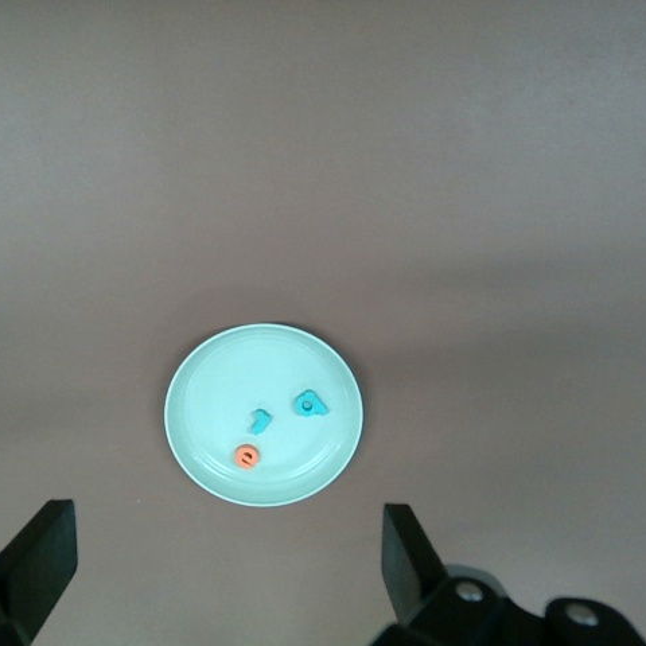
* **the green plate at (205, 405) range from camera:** 540 mm
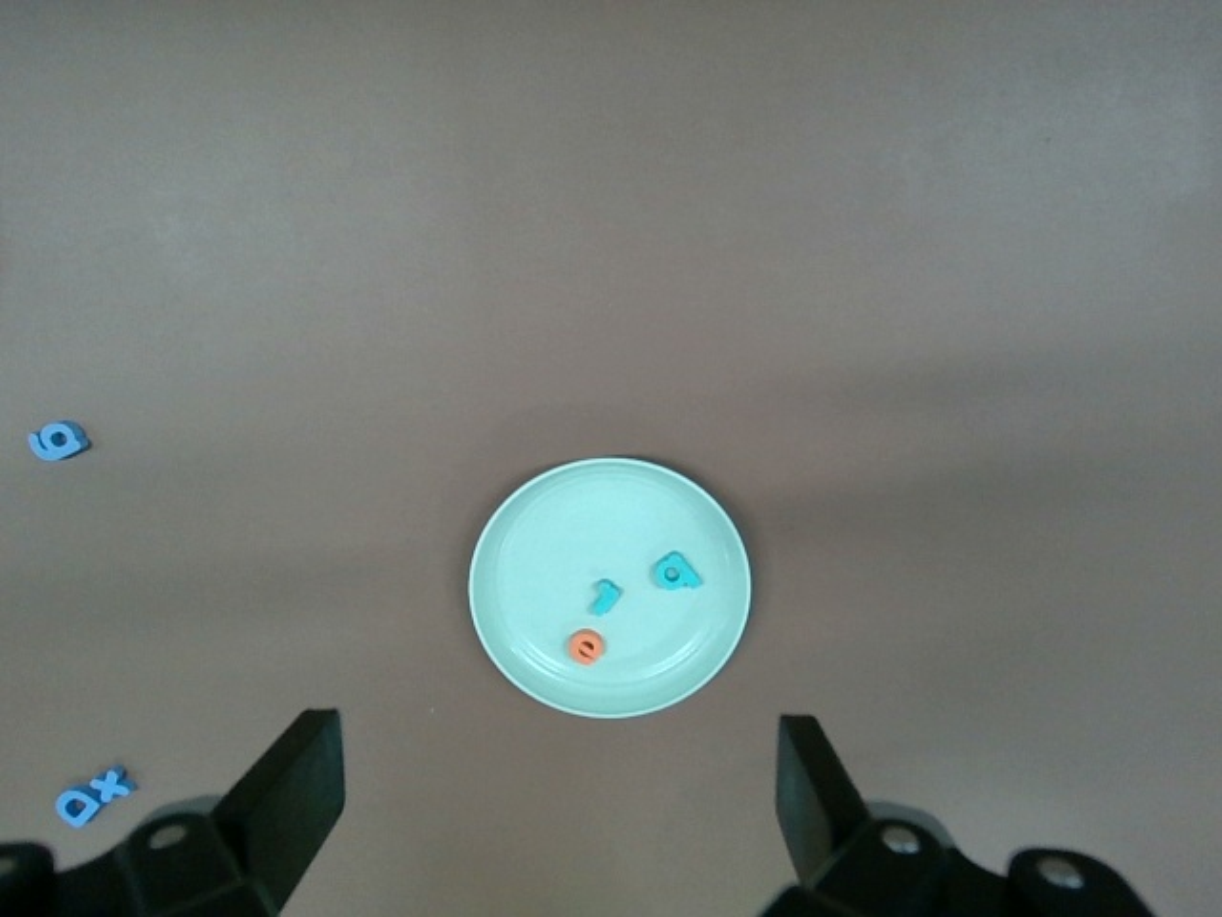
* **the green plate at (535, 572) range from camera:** 538 mm
